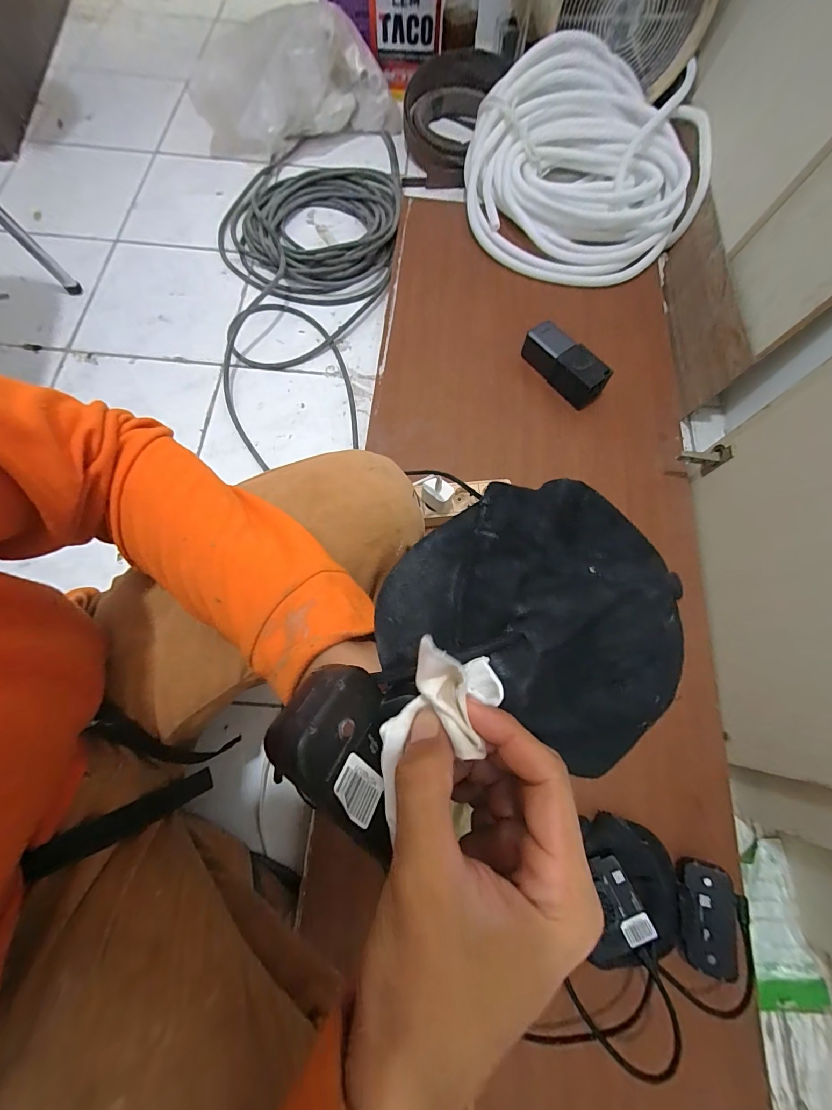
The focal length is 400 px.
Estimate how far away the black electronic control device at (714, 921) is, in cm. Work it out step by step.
Endpoints: (711, 863), (717, 981)
Physical size ≈ 13.5 cm
Size in the image = √((717 − 711)² + (981 − 863)²) = 118 px
Depth = focal length × physical size ÷ size in the image = 400 × 13.5 ÷ 118 = 45.8 cm
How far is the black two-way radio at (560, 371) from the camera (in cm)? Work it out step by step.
Endpoints: (527, 332), (600, 394)
Physical size ≈ 16.5 cm
Size in the image = √((600 − 527)² + (394 − 332)²) = 96 px
Depth = focal length × physical size ÷ size in the image = 400 × 16.5 ÷ 96 = 68.8 cm
